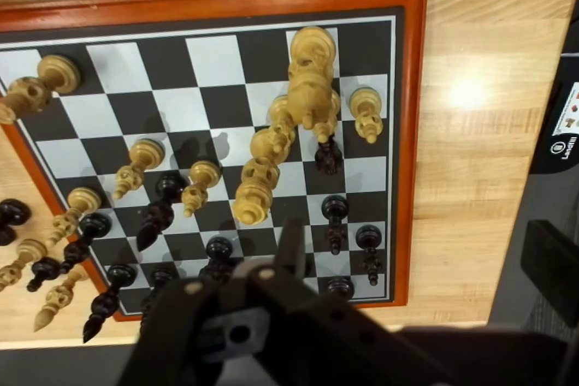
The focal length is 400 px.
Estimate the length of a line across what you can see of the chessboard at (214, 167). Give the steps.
True span ≈ 35.3 cm
Edge pixels: (34, 179), (399, 155)
Apparent span = sqrt((399 - 34)^2 + (179 - 155)^2) = 366 px
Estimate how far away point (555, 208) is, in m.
1.769
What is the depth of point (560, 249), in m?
0.135
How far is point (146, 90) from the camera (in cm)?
33.8
